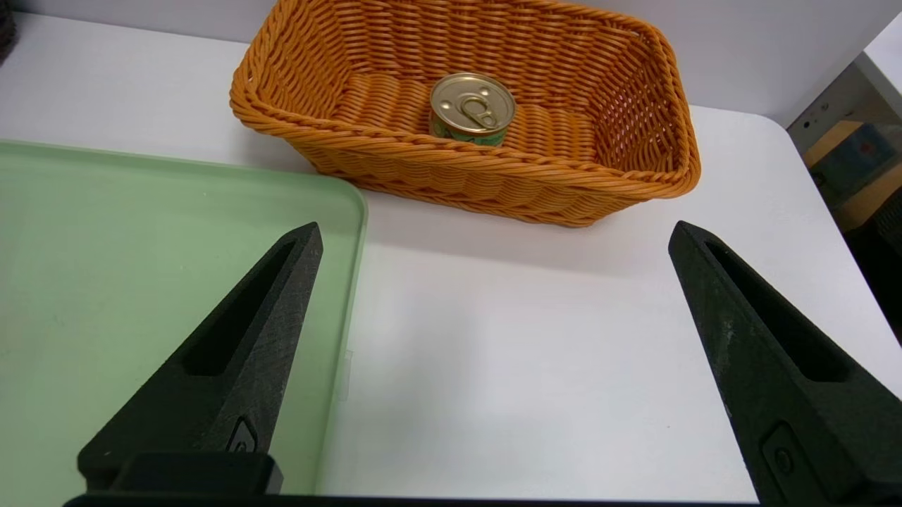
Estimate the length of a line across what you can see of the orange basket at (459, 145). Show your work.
Real size ≈ 29.6 cm
Edge pixels: (245, 54), (695, 140)
Size in pixels = √((695 - 245)² + (140 - 54)²) = 458 px
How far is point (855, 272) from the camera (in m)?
0.372
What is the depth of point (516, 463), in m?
0.260
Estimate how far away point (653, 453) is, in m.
0.273
